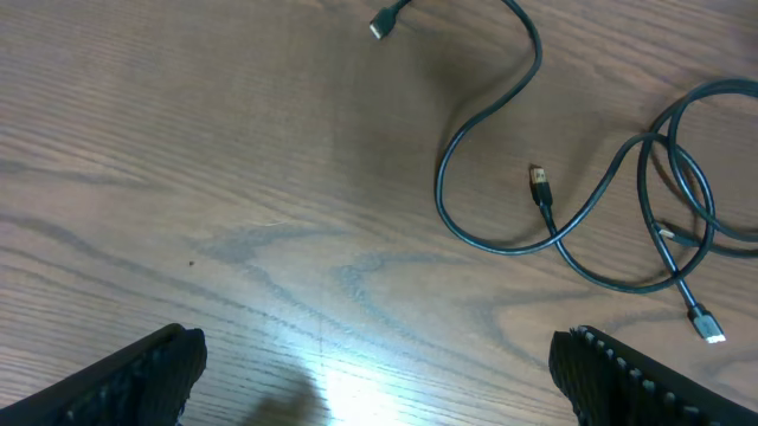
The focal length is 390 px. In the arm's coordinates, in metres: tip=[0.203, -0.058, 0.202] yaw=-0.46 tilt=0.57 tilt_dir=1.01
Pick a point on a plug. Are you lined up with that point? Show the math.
Plug: pixel (704, 321)
Where the gripper would land: (362, 285)
Error right in the image ≈ 0.280 m
Error up in the image ≈ -0.027 m
Image right, in the arm's axes = (cos(yaw), sin(yaw)) = (cos(-0.46), sin(-0.46)) = (0.896, -0.444)
Image up, in the arm's axes = (-sin(yaw), cos(yaw)) = (0.444, 0.896)
Move = error right × image right + error up × image up = 0.280 × (0.896, -0.444) + (-0.027) × (0.444, 0.896) = (0.239, -0.149) m
Target = tip + move = (0.203, -0.058) + (0.239, -0.149) = (0.442, -0.207) m
Distance to move = √(0.239² + (-0.149)²) = 0.282 m
Lined up (within 0.02 m)? 0.282 ≥ 0.02, so no
